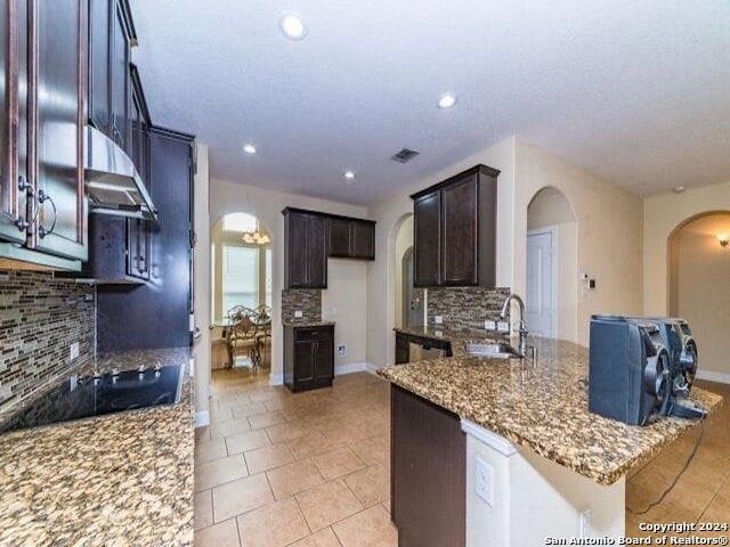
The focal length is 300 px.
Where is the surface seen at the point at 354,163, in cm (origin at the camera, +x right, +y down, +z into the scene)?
(-13, -130, 359)

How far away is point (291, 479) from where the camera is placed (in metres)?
2.26

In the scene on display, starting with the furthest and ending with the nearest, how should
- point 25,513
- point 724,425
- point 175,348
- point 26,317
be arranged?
point 724,425
point 175,348
point 26,317
point 25,513

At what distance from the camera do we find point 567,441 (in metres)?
0.86

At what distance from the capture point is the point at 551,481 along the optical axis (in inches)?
44.9

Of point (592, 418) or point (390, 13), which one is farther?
point (390, 13)

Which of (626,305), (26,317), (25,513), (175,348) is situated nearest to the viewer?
(25,513)

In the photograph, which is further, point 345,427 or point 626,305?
point 626,305

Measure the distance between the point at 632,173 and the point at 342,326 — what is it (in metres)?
4.46

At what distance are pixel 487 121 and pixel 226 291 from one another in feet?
22.8

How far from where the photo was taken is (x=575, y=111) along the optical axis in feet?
8.16

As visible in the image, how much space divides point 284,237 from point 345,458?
304cm

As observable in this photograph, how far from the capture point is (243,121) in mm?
2674

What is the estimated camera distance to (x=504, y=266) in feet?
9.97

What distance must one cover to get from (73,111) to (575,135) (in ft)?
11.6

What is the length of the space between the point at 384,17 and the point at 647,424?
2111 mm

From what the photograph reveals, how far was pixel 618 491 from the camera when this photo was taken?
4.41 ft

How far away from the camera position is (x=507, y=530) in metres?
1.02

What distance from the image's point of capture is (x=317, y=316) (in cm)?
487

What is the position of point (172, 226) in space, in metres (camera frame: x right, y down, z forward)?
(-1.65, -0.41, 2.62)

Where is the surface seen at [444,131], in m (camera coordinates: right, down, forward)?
(0.74, -1.33, 2.86)

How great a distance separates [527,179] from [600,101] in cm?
82

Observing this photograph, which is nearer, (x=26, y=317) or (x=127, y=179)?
(x=127, y=179)
